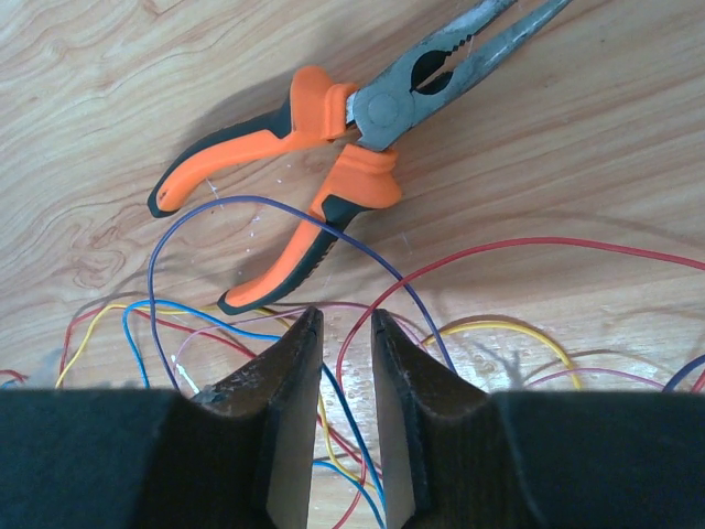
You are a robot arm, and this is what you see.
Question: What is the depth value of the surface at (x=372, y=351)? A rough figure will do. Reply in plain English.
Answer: In this image, the depth of the surface at (x=372, y=351) is roughly 16 cm.

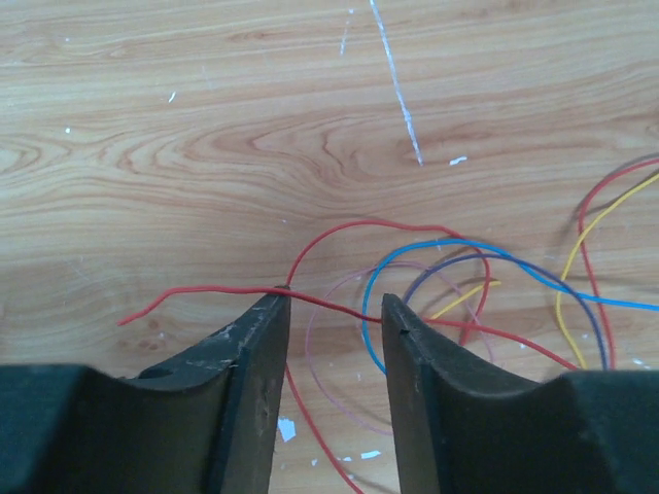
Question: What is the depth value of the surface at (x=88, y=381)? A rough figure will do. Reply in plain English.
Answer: In this image, the depth of the surface at (x=88, y=381) is roughly 4 cm.

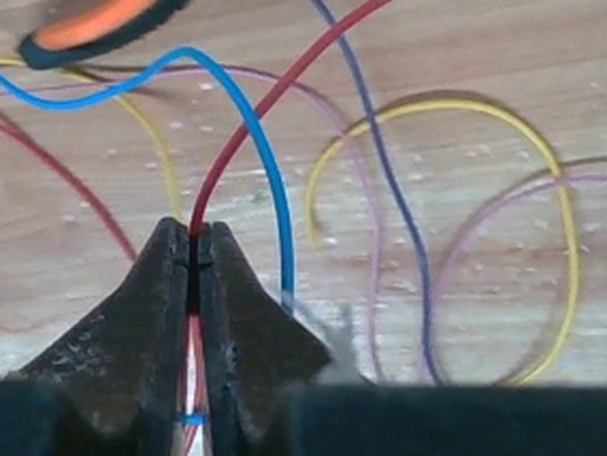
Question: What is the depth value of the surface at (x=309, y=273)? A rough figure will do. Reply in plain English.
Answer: In this image, the depth of the surface at (x=309, y=273) is roughly 23 cm.

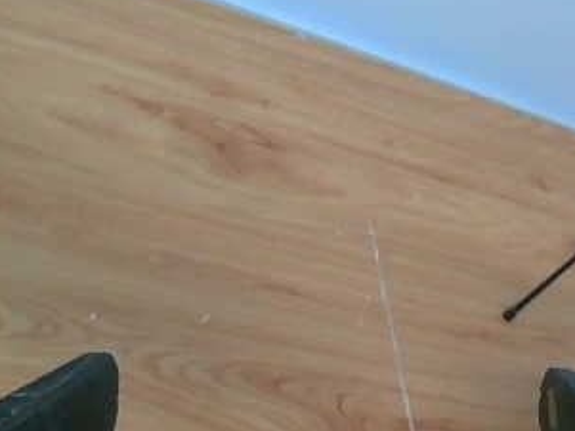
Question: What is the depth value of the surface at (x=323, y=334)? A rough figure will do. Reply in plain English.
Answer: In this image, the depth of the surface at (x=323, y=334) is roughly 46 cm.

